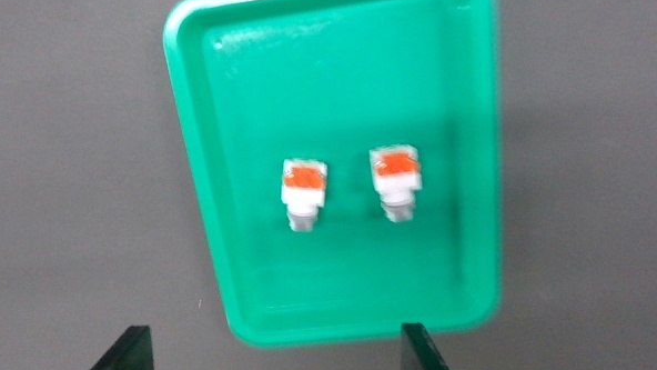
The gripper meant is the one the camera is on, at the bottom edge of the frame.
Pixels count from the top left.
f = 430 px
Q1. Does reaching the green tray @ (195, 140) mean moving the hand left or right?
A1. left

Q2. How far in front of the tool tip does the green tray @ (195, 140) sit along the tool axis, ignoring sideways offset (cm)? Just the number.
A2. 21.8

